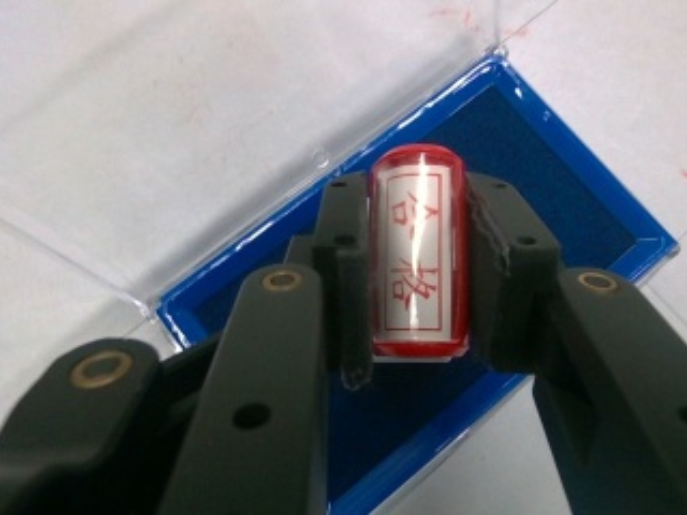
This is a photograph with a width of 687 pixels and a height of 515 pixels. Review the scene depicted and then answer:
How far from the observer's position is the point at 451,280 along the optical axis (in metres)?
0.100

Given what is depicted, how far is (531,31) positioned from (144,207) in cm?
15.0

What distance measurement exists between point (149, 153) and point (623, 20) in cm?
17.7

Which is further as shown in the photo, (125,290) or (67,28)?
(67,28)

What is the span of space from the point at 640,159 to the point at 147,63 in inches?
6.98

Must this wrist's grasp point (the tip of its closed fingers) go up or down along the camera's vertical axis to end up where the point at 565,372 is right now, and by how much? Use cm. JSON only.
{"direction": "down", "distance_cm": 2.4}

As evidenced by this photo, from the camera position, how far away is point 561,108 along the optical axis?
158 mm

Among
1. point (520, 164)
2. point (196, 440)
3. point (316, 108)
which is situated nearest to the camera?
point (196, 440)

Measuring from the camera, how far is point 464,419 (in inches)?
4.96

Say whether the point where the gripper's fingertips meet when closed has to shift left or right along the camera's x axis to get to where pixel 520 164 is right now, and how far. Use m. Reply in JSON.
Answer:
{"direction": "right", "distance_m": 0.041}

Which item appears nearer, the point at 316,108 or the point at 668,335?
the point at 668,335

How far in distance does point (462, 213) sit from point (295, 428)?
6.7 cm

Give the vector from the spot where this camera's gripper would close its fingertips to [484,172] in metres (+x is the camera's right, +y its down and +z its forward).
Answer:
(0.030, -0.022, 0.034)

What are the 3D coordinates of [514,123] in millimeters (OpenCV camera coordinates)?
(54, -42, 143)

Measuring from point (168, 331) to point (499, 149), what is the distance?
0.112 m

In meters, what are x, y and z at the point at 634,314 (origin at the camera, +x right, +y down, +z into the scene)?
(0.045, 0.009, 0.068)

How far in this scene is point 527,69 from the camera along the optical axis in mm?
162

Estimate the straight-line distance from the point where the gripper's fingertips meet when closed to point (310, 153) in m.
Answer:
0.067

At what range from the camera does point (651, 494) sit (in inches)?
1.87

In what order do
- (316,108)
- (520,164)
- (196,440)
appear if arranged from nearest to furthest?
(196,440), (520,164), (316,108)

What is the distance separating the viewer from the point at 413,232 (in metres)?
0.101

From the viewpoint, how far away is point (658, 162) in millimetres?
152

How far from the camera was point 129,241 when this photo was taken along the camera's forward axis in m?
0.159

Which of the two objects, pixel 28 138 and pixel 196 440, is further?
pixel 28 138

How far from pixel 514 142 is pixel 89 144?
0.143 metres

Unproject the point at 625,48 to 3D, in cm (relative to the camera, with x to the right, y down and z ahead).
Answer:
(10.3, -7.6, 16.1)

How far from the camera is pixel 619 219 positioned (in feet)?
0.439
